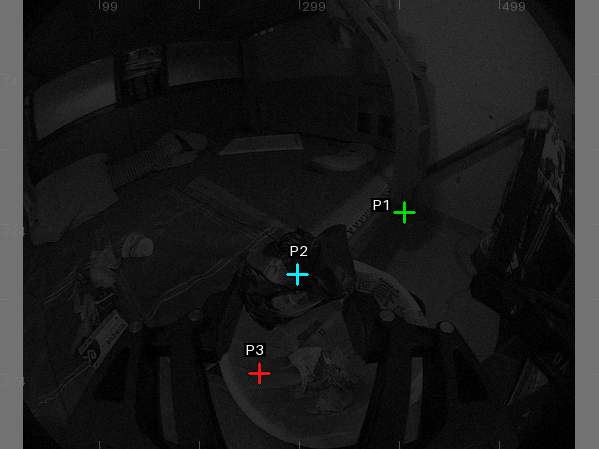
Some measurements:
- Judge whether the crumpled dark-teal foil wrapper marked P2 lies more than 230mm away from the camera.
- no
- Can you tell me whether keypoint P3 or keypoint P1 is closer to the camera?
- keypoint P3
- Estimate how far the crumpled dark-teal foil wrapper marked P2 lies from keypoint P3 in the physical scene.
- about 234mm
